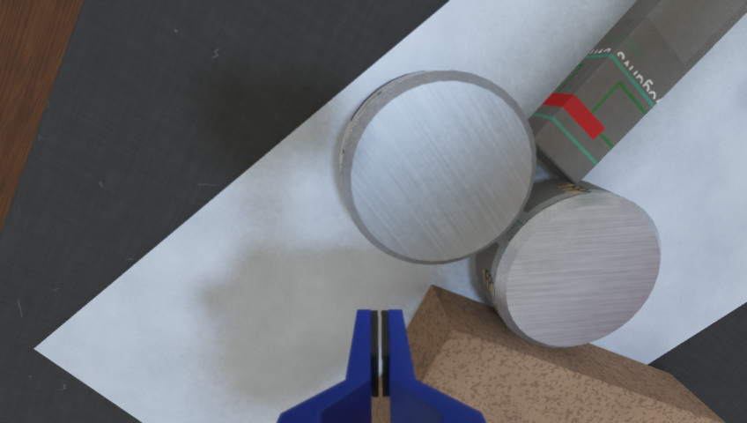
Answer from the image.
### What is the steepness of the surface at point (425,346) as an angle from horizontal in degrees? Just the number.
90

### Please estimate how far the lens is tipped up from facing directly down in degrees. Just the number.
20

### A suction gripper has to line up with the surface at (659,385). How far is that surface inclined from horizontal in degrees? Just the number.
90

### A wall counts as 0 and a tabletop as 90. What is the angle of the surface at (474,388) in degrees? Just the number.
90

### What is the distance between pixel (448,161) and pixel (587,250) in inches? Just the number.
3.2

